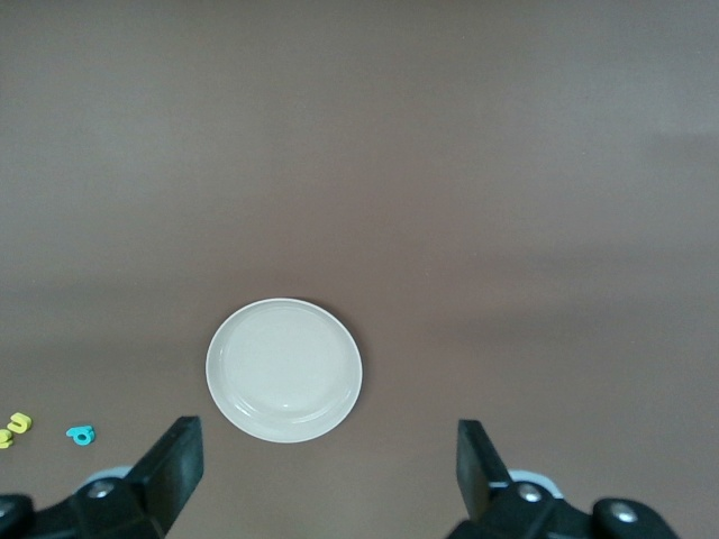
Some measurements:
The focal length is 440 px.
**Length of the straight line joining point (538, 382) and point (234, 117)? (Unit: centimeters) Reply in plain English.**
The vector from point (538, 382) to point (234, 117) has a length of 51.3cm.

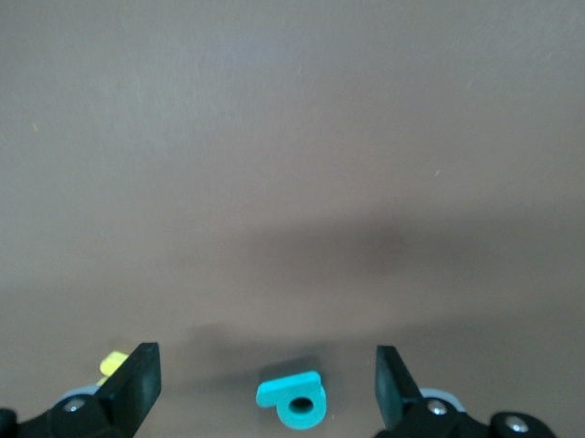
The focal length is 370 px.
**Length of the straight line joining point (376, 342) and point (280, 42)? (Unit: centimeters) Reply in plain English.**
The vector from point (376, 342) to point (280, 42) has a length of 14.4cm.

